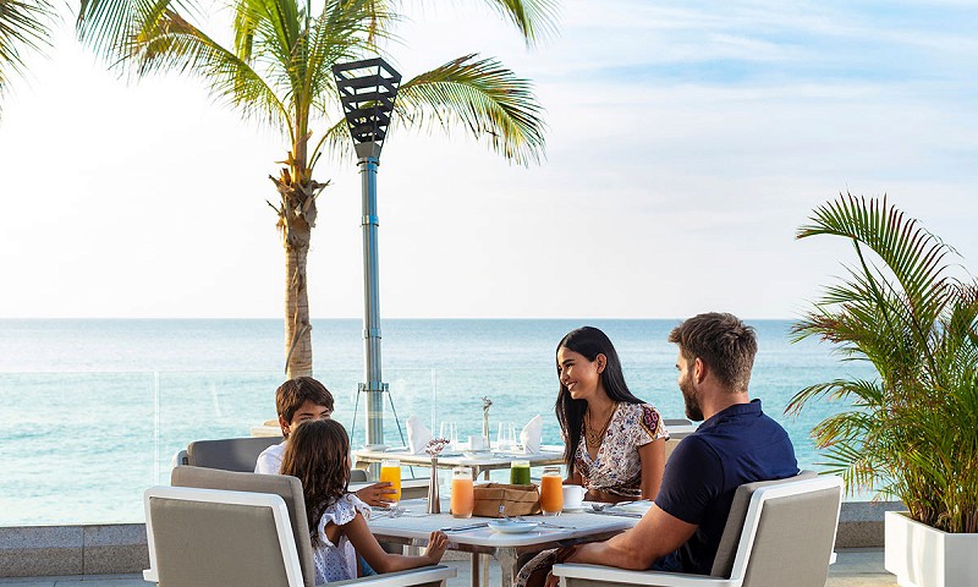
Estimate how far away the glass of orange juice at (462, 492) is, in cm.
385.7
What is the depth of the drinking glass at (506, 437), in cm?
632.4
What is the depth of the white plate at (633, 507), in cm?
407.4
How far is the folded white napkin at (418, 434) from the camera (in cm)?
618.8
